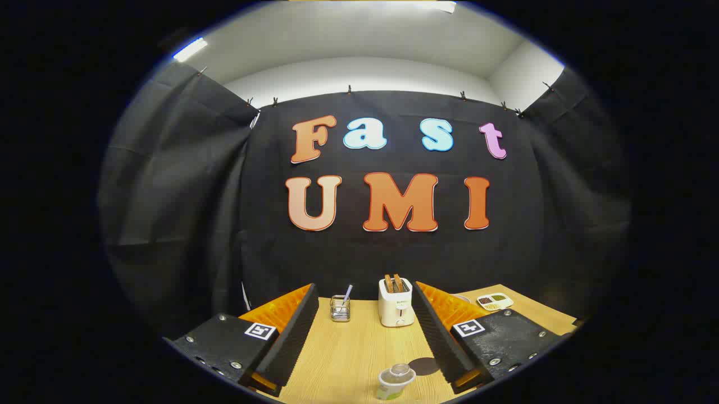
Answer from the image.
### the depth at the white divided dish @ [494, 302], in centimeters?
~53.1 cm

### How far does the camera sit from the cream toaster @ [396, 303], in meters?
~0.515 m

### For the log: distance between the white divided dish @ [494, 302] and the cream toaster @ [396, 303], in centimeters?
~45.8 cm

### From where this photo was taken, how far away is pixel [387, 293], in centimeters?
~55.1 cm

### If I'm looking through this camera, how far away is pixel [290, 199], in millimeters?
~874 mm

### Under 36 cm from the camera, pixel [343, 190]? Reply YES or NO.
NO

